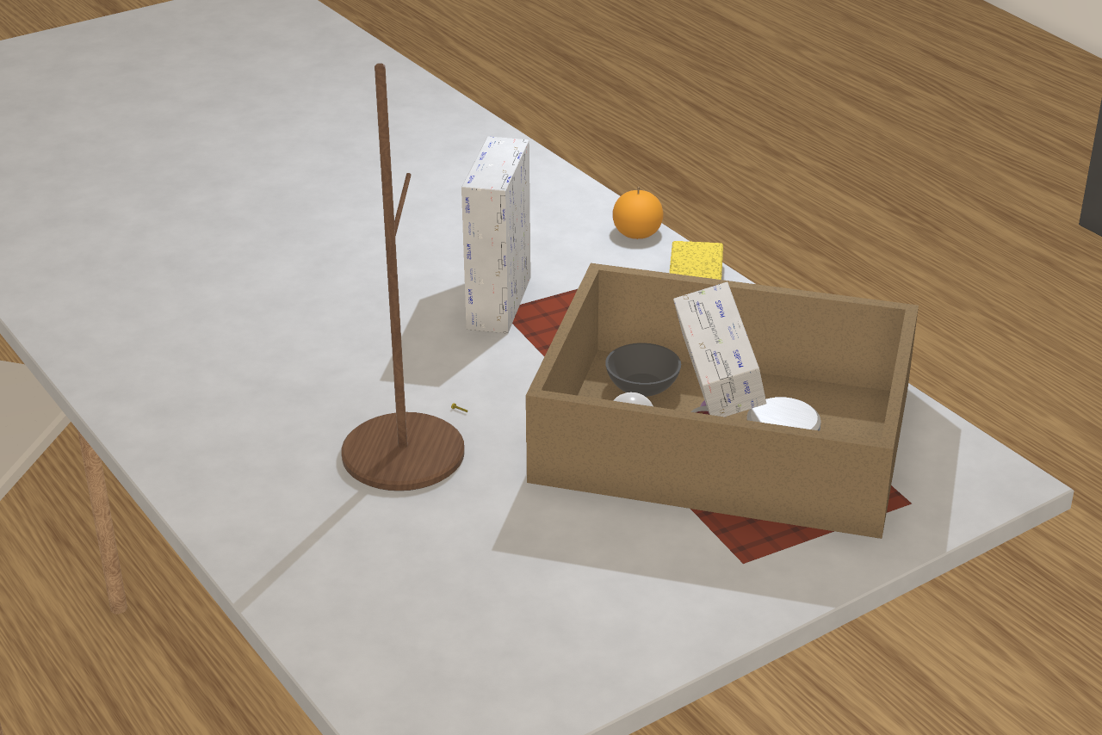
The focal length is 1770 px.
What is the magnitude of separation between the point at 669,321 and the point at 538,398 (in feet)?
1.002

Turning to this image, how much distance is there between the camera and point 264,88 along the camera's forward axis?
114.51 inches

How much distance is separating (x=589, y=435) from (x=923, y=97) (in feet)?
9.878

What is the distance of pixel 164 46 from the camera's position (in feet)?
10.014

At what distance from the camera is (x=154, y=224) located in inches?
99.30

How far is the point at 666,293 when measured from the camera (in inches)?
85.20

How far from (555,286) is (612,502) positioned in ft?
1.564

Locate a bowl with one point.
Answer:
(643, 368)

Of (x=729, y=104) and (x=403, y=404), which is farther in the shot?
(x=729, y=104)

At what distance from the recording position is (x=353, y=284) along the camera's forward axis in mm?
2380

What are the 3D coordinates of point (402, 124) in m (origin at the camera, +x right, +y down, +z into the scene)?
(-0.234, -0.383, 2.793)

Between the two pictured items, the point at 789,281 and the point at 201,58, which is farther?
the point at 789,281

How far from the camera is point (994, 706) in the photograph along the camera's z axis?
2798 millimetres

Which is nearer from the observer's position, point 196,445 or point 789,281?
point 196,445

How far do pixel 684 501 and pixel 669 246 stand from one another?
0.590 metres

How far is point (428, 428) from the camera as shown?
6.811 feet

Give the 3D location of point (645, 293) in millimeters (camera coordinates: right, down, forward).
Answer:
(116, -90, 2173)

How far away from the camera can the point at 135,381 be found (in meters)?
2.185
